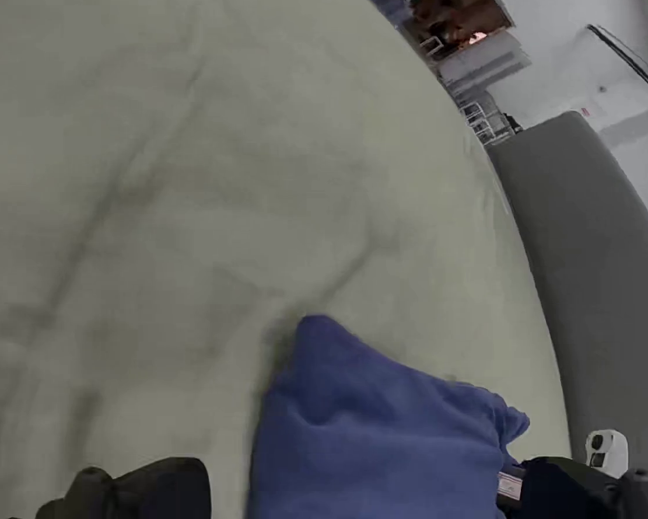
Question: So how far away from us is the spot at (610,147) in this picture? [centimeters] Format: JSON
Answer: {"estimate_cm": 564.4}

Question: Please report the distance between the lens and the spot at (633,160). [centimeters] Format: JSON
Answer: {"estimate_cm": 517.3}

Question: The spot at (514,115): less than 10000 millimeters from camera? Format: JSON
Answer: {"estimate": true}

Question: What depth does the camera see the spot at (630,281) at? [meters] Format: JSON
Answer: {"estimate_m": 0.735}

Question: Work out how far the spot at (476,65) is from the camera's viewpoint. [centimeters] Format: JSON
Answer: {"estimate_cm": 535.4}

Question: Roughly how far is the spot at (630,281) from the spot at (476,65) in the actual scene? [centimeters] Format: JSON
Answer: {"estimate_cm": 632.8}

